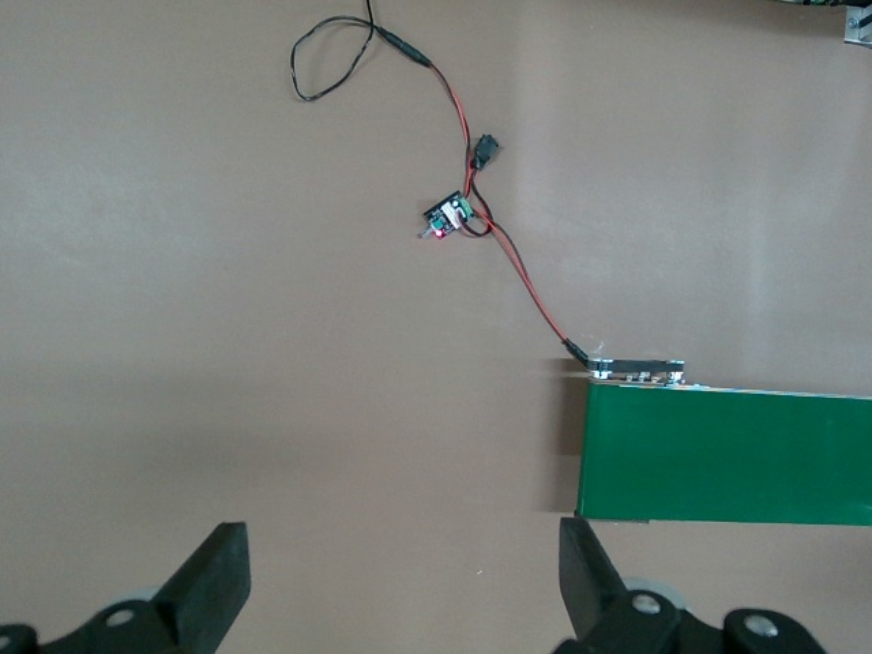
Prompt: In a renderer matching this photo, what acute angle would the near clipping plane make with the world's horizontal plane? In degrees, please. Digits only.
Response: 5

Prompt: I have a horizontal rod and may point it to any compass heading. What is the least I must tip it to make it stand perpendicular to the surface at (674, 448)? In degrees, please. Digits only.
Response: 89

